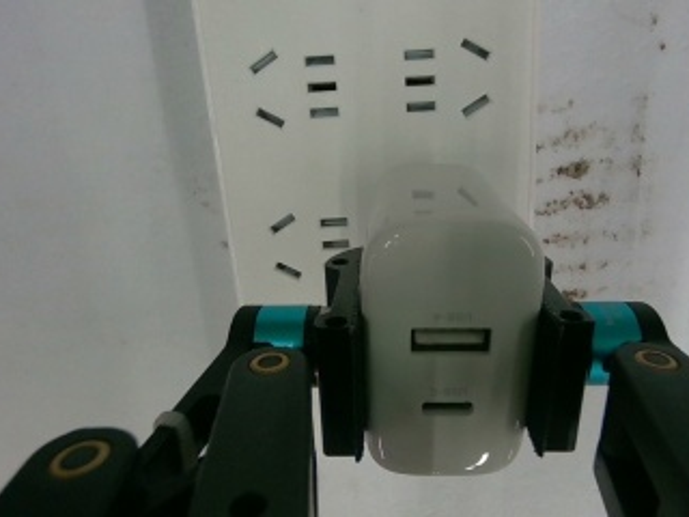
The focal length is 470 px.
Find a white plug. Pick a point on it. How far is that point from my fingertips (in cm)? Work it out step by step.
Where the fingertips would meet: at (421, 294), depth ~ 11.2 cm
White plug: at (453, 257), depth ~ 7.9 cm
Forward = object depth - fingertip depth = 7.9 - 11.2 = -3.3 cm
Right of the fingertips ~ 0.3 cm
Down from the fingertips ~ -0.9 cm
Total distance = sqrt(forward**2 + right**2 + down**2) = sqrt((-3.3)**2 + 0.3**2 + (-0.9)**2) = 3.4 cm
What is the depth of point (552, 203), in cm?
15.7
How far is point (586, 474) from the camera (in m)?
0.186
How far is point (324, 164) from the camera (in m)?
0.126
